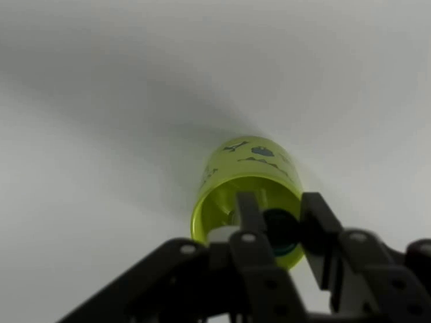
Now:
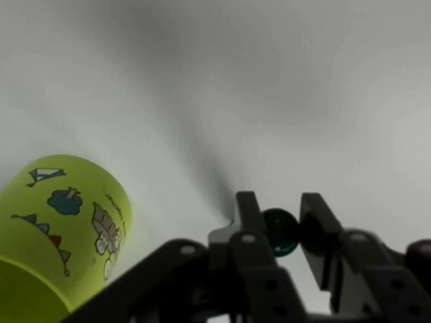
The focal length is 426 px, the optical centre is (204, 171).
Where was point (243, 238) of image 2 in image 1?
on the gripper
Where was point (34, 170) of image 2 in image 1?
[226, 147]
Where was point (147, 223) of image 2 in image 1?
[310, 173]
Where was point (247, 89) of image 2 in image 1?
[364, 37]
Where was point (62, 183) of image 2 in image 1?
[253, 144]
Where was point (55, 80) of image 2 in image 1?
[227, 79]
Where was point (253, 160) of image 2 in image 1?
[381, 91]
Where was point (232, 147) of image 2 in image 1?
[363, 85]
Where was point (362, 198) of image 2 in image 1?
out of view
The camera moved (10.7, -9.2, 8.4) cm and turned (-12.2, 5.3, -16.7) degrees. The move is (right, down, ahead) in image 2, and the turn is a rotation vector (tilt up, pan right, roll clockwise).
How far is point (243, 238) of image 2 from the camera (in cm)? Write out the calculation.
Match in image 1: it moves with the camera, so can't triangulate
Depth by eye: about 12.8 cm
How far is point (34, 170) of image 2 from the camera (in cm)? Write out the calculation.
Match in image 1: (226, 147)
Lens distortion: small
Without the rotation = (226, 147) rotated by (12.2, -5.3, 16.7) degrees = (207, 57)
Shift in x = 207 - 34 = 173 px
Pixels from centre = 207 - 204 = 3 px
Depth = (focal length * move right - pixels from centre * move ahead) / shift = (426 * 10.7 - 3 * 8.4) / 173 = (4558.2 - 25.2) / 173 = 4533 / 173 = 26.2 cm
